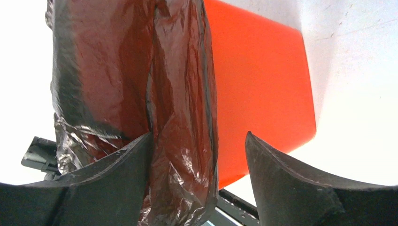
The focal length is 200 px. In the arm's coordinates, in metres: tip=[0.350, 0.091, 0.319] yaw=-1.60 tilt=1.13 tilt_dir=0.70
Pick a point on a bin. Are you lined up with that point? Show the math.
Bin: pixel (257, 94)
Going straight down, the gripper lands at: (353, 107)
Offset right in the picture ≈ -0.069 m
Offset up in the picture ≈ 0.023 m
Picture right, in the arm's axes = (cos(yaw), sin(yaw)) = (cos(-1.60), sin(-1.60)) = (-0.029, -1.000)
Picture up, in the arm's axes = (-sin(yaw), cos(yaw)) = (1.000, -0.029)
Move = offset right * picture right + offset up * picture up = -0.069 * (-0.029, -1.000) + 0.023 * (1.000, -0.029) = (0.025, 0.068) m
Goal = tip + move = (0.350, 0.091) + (0.025, 0.068) = (0.375, 0.159) m
Distance to move = sqrt(0.025^2 + 0.068^2) = 0.072 m
Lined up (within 0.02 m)? 0.072 >= 0.02, so no
